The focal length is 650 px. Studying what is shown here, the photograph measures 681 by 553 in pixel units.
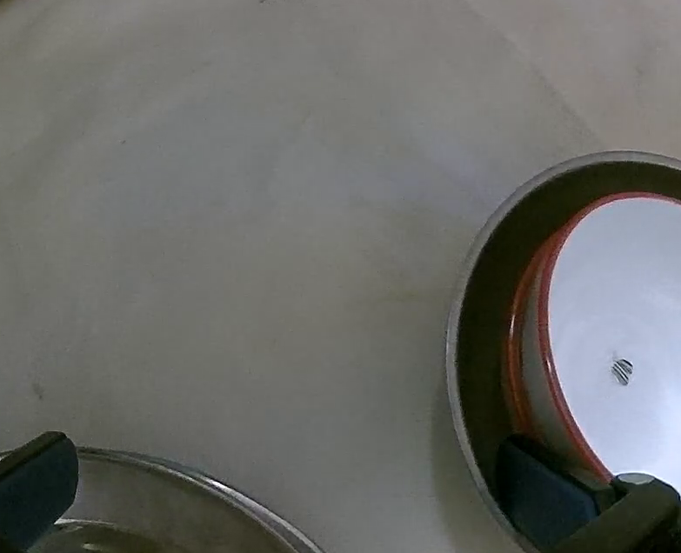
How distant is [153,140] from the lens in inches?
8.83

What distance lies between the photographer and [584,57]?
0.806 feet

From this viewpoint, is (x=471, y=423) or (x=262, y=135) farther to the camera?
(x=262, y=135)

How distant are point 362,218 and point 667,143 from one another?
0.128 metres

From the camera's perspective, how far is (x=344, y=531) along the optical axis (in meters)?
0.179

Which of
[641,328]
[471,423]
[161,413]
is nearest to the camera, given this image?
[471,423]

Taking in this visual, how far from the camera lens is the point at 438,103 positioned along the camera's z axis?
0.235 m

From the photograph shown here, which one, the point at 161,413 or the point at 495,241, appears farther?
the point at 161,413

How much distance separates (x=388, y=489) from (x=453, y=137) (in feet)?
0.405

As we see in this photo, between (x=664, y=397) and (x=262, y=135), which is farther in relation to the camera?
(x=262, y=135)

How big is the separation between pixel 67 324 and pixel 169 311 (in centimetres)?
3.4

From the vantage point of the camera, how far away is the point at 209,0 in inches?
9.77

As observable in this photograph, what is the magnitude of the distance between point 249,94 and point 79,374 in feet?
0.382

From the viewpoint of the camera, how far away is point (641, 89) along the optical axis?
0.791 feet

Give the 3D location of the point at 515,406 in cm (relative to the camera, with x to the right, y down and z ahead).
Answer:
(4.0, 2.9, 14.3)

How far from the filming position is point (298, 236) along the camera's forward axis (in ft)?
0.700

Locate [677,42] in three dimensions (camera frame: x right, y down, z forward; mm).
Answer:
(152, -104, 252)

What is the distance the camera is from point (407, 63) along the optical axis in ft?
0.790

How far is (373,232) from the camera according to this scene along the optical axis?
0.215 metres

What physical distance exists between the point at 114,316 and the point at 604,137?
0.617 feet

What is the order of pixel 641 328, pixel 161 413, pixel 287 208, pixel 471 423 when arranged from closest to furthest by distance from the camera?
pixel 471 423
pixel 641 328
pixel 161 413
pixel 287 208

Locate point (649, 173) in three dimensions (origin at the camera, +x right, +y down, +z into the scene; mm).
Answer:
(89, -30, 172)

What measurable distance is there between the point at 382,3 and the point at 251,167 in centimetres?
9.4
